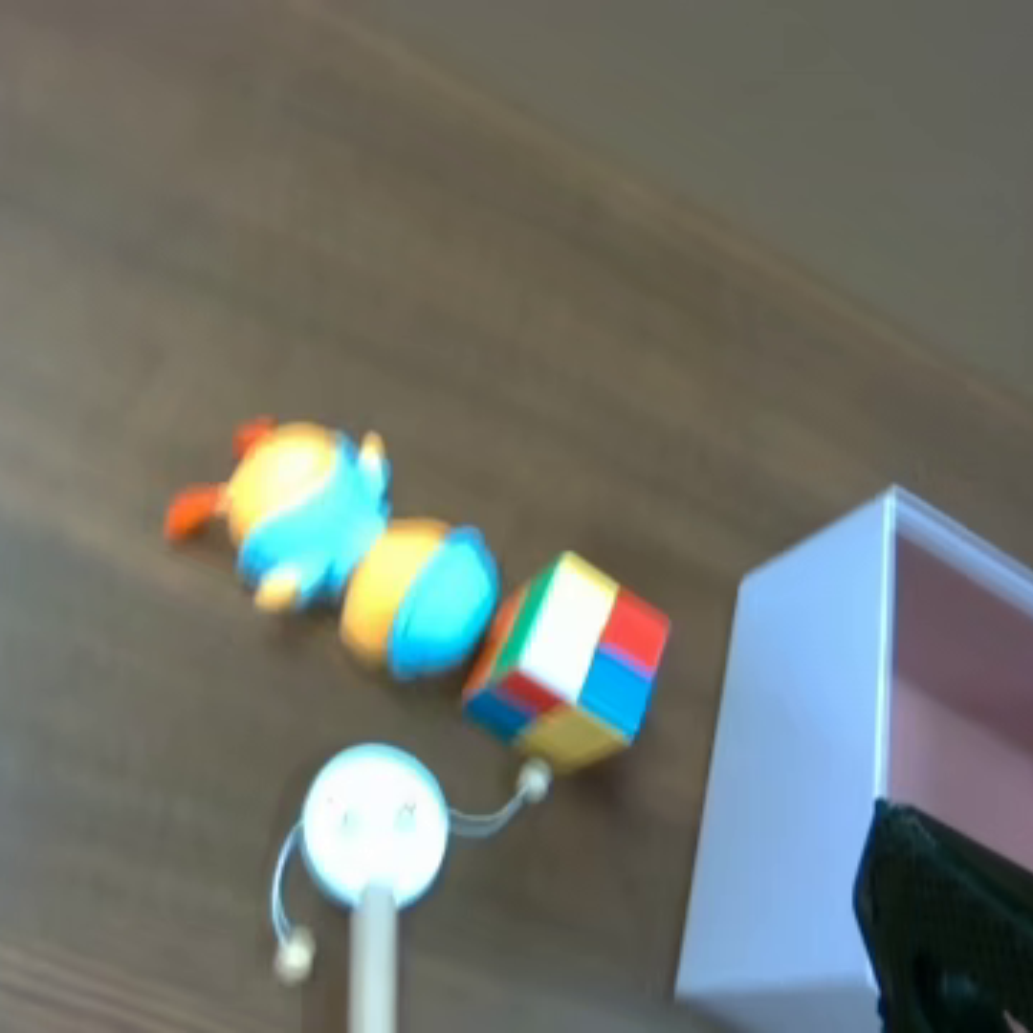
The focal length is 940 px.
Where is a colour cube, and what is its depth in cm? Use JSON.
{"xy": [560, 684], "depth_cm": 31.5}
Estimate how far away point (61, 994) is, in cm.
25.9
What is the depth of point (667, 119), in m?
0.548
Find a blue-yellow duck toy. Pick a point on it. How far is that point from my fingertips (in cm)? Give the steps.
Where the fingertips would meet: at (409, 848), depth: about 9.5 cm
Blue-yellow duck toy: at (406, 572), depth: about 31.8 cm
Forward = object depth - fingertip depth = 31.8 - 9.5 = 22.3 cm
Right of the fingertips: about -0.3 cm
Down from the fingertips: about -1.5 cm
Distance = sqrt(forward^2 + right^2 + down^2) = sqrt(22.3^2 + (-0.3)^2 + (-1.5)^2) = 22.4 cm
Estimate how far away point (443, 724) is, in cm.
34.6
